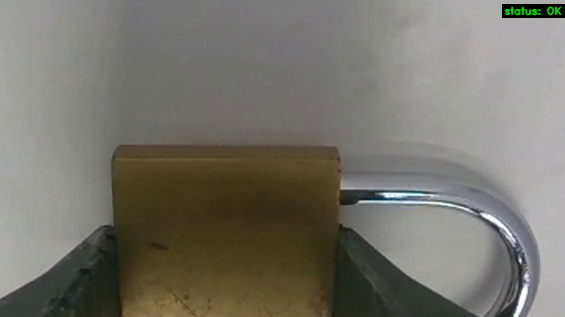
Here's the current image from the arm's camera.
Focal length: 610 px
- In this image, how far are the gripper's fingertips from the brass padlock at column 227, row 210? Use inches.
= 0.7
